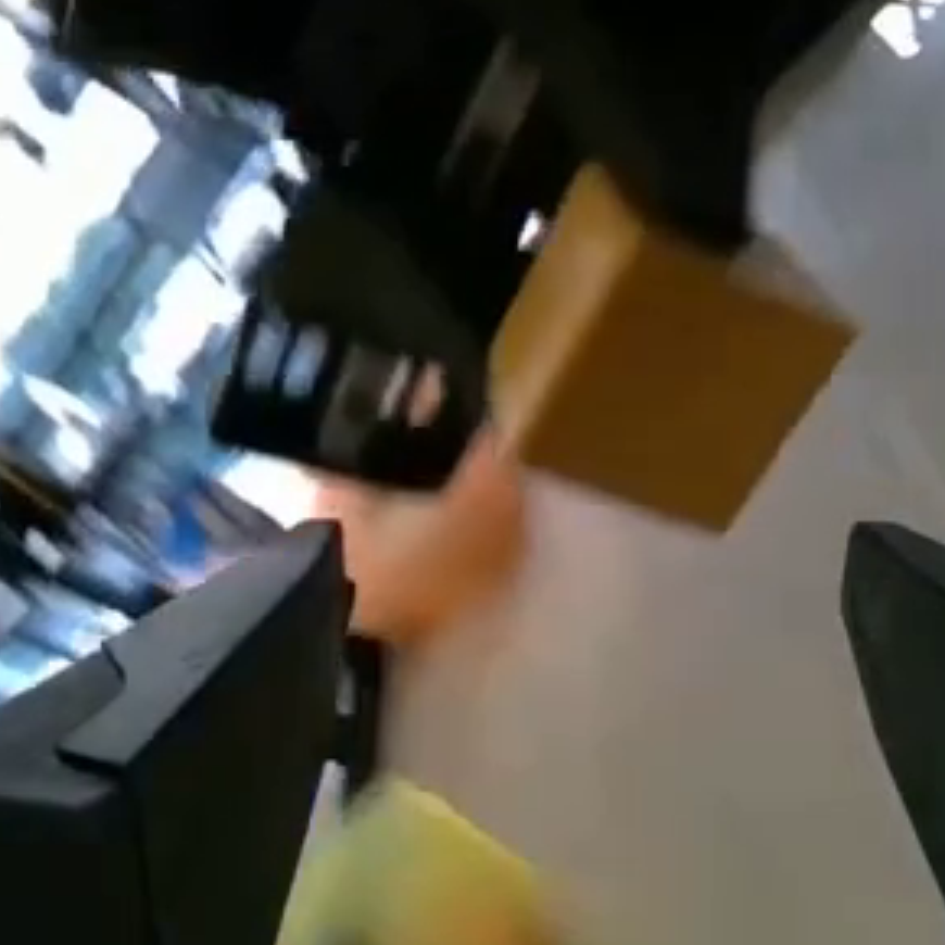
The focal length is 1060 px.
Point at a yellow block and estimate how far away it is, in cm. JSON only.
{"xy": [672, 343], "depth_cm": 11.5}
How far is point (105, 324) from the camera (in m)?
3.43
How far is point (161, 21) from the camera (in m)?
0.19
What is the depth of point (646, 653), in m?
0.41
